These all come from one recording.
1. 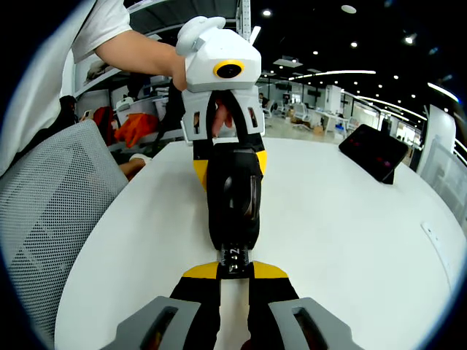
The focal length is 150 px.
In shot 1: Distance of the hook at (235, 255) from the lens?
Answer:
~0.123 meters.
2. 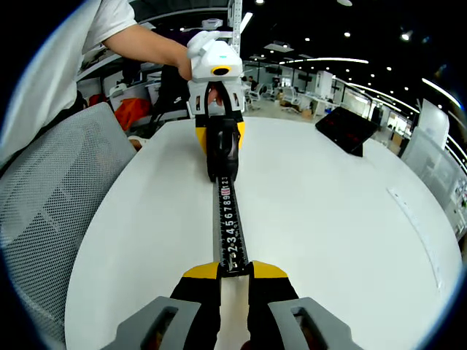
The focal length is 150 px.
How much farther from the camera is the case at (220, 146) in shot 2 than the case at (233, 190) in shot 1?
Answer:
0.078 meters.
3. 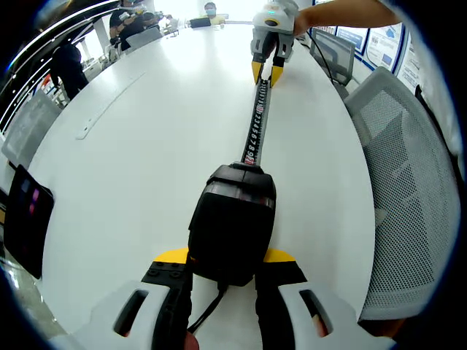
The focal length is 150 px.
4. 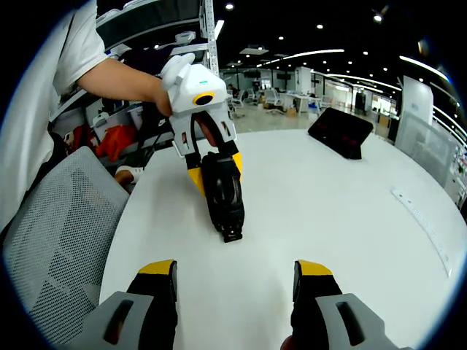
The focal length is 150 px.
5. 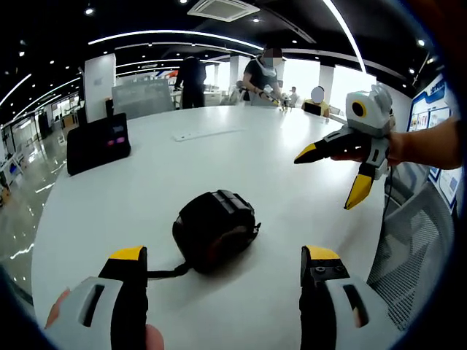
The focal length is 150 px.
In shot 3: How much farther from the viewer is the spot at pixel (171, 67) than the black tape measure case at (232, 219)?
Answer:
~0.298 meters.
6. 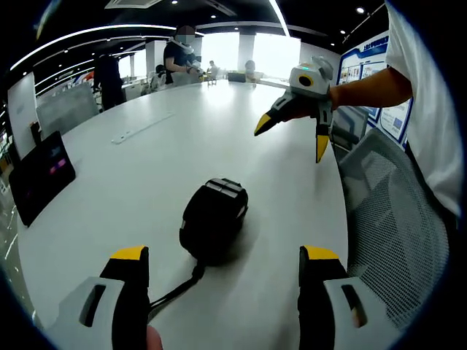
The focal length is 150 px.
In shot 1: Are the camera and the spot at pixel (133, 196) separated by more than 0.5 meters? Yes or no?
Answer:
No.
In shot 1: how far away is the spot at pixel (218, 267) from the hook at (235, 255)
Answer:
~0.030 meters.
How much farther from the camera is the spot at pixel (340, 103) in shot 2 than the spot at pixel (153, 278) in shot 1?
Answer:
3.740 meters.
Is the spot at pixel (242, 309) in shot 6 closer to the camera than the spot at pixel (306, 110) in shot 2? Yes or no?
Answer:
Yes.
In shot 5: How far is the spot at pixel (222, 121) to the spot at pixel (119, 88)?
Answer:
~0.805 meters.
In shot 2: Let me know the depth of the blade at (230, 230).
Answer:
~0.145 meters.
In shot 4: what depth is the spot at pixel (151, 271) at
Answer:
~0.079 meters.
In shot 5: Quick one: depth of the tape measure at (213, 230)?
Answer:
~0.123 meters.
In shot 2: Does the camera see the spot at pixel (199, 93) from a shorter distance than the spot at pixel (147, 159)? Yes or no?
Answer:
Yes.
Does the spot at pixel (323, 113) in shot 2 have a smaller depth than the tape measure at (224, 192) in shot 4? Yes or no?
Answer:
No.
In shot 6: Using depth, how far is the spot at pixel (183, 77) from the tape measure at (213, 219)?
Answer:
~1.566 meters.
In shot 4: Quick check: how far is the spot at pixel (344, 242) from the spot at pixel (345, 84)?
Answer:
~6.286 meters.
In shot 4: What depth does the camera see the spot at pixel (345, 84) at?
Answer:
~3.542 meters.
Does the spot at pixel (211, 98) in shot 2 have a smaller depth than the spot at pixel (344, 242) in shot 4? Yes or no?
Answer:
No.
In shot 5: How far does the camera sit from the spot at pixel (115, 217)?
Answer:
~0.212 meters.
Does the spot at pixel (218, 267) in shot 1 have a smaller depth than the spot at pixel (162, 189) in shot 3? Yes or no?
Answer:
Yes.
